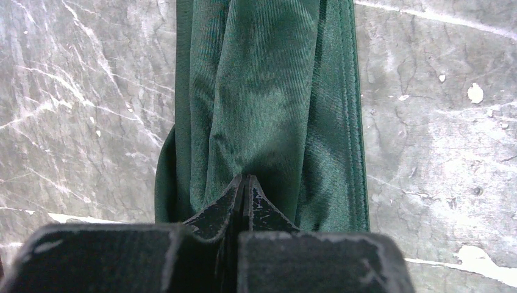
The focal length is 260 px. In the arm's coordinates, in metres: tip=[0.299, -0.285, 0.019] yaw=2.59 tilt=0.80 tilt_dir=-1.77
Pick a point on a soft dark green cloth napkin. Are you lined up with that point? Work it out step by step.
Soft dark green cloth napkin: at (268, 91)
Where the gripper would land if lowered straight down: (252, 175)
Gap right in the image ≈ 0.013 m
Gap up in the image ≈ 0.048 m
Image right, in the arm's axes = (cos(yaw), sin(yaw)) = (cos(2.59), sin(2.59)) = (-0.852, 0.524)
Image up, in the arm's axes = (-sin(yaw), cos(yaw)) = (-0.524, -0.852)
Move = gap right × image right + gap up × image up = 0.013 × (-0.852, 0.524) + 0.048 × (-0.524, -0.852) = (-0.036, -0.034) m
New position = tip + move = (0.299, -0.285) + (-0.036, -0.034) = (0.263, -0.319) m
Distance to move = √((-0.036)² + (-0.034)²) = 0.050 m
Lined up (within 0.02 m)? 0.050 ≥ 0.02, so no
